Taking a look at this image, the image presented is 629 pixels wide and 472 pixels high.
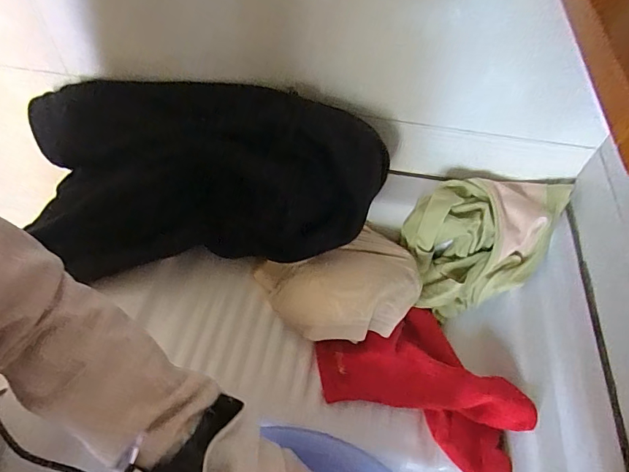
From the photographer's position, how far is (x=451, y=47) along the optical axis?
42.4 centimetres

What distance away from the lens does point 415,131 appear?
1.598 ft

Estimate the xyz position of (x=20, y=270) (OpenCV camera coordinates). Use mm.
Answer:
(-184, 22, 255)

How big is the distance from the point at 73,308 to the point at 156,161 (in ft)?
0.675

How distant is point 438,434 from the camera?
0.430 m

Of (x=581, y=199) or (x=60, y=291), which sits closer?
(x=60, y=291)

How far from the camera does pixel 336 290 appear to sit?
1.382 ft

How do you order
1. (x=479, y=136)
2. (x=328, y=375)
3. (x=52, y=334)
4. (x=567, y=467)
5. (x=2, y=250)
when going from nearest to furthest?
(x=2, y=250), (x=52, y=334), (x=567, y=467), (x=328, y=375), (x=479, y=136)

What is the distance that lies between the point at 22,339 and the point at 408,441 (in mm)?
360

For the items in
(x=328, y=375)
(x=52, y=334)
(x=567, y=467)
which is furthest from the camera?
(x=328, y=375)

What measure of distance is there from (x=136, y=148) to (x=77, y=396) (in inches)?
10.73

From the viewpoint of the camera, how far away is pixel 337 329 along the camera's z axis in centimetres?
41.6

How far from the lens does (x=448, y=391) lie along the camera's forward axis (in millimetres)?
420

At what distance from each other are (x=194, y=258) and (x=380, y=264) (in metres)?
0.201

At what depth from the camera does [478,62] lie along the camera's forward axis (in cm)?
43.3

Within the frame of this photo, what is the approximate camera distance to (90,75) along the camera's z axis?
49.5 cm

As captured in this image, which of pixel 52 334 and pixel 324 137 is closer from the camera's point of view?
pixel 52 334

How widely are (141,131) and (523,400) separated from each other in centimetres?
45.8

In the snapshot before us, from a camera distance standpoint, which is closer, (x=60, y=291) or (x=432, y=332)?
(x=60, y=291)

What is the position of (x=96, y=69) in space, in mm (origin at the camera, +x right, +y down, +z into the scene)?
(-256, -195, 494)

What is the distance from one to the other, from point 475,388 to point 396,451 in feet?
0.338

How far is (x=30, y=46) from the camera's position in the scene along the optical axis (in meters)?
0.478

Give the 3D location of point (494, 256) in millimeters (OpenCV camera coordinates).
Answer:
(198, 24, 483)
